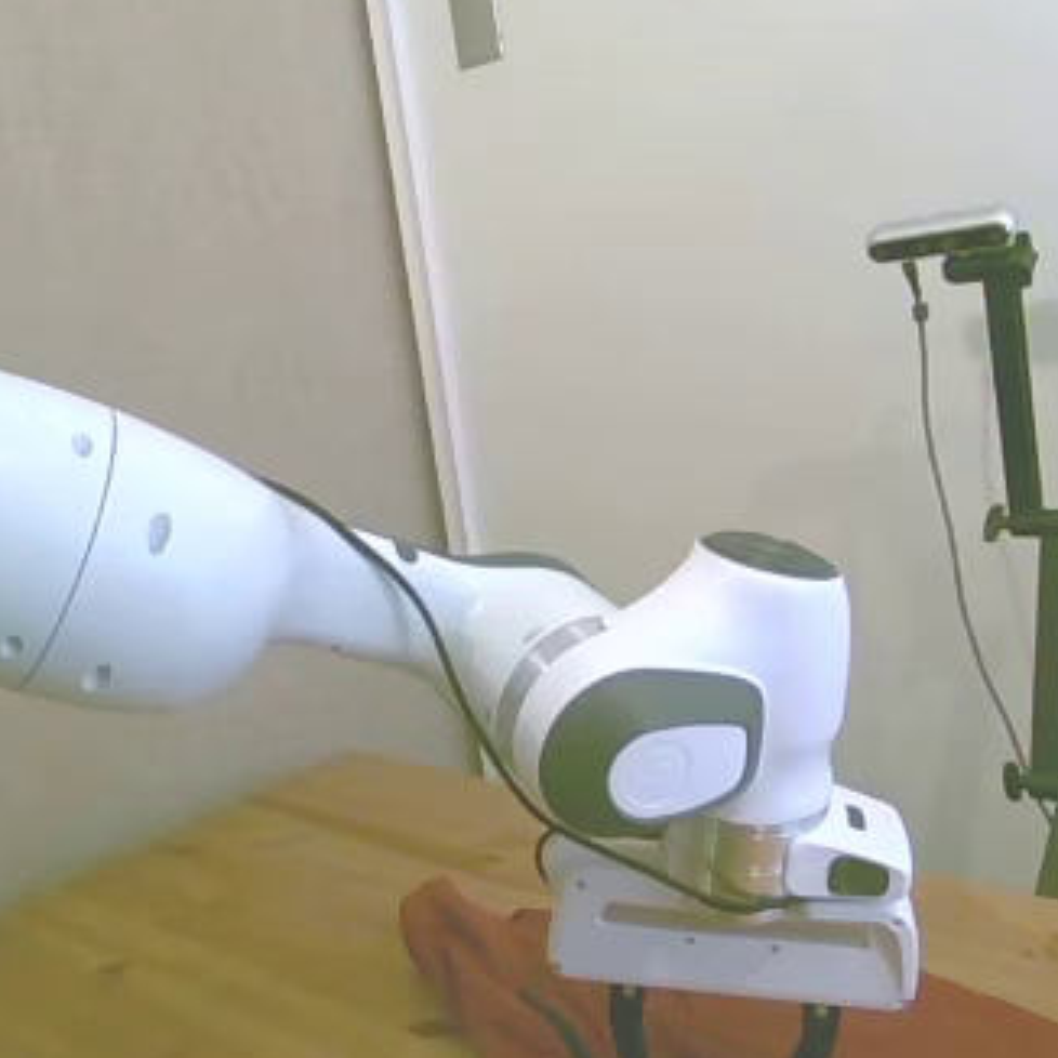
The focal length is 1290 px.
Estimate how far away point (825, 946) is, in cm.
67.5
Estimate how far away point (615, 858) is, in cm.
68.3
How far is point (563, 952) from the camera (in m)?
0.701
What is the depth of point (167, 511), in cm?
44.8
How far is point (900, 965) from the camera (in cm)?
67.1
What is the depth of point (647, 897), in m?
0.681
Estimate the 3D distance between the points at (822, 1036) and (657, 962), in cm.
10.2
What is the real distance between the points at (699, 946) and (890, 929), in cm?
9.9
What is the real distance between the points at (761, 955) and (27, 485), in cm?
44.5
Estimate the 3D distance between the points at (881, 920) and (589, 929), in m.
0.152
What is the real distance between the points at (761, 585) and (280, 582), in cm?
22.0
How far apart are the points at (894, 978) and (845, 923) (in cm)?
4.0
